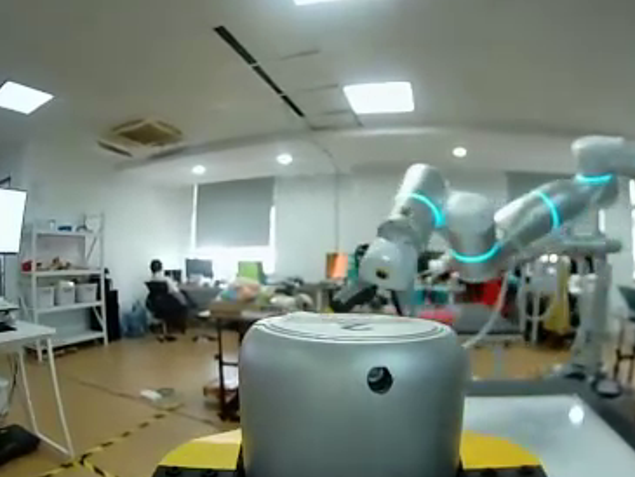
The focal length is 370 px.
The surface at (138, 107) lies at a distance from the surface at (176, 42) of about 1.23 m.
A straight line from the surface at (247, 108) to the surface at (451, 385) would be 3.84 m long.
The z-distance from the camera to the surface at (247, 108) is 3.58 m.
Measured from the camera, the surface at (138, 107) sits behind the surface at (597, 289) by 1.41 m.
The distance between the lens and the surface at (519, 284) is 4.04 m.
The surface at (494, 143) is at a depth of 3.96 m.
